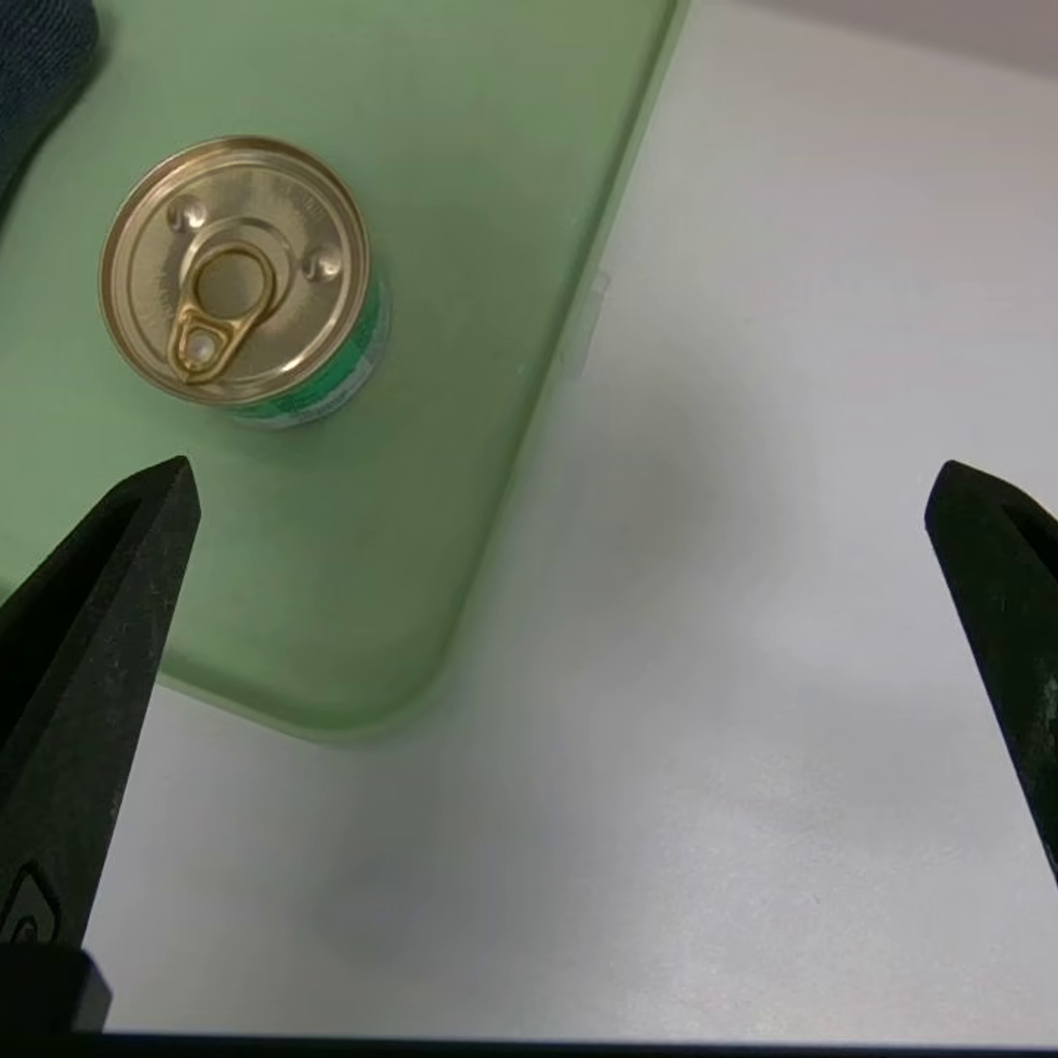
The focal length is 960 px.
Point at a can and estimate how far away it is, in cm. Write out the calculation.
Pixel: (243, 291)
Edge pixels: (112, 227), (387, 326)
Apparent size = √((387 − 112)² + (326 − 227)²) = 292 px
Actual size ≈ 6.9 cm
Depth = focal length × actual size / apparent size = 960 × 6.9 / 292 = 22.7 cm
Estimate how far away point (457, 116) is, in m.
0.26
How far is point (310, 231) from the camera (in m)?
0.22
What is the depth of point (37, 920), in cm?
7.7
